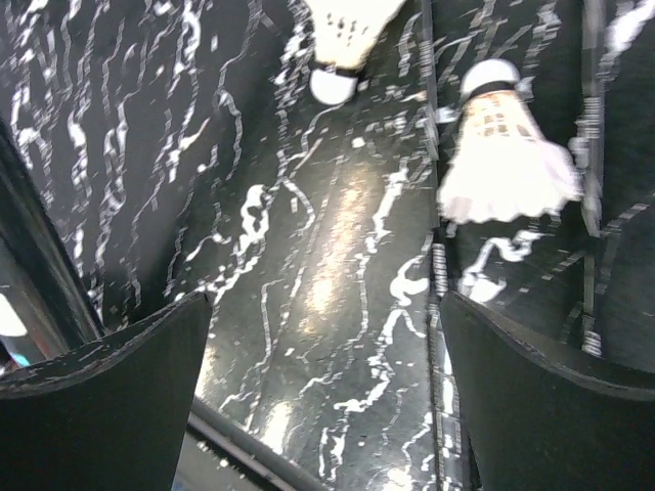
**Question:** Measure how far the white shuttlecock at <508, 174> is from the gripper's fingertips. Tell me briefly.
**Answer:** The white shuttlecock at <508, 174> sits 4.3 inches from the gripper's fingertips.

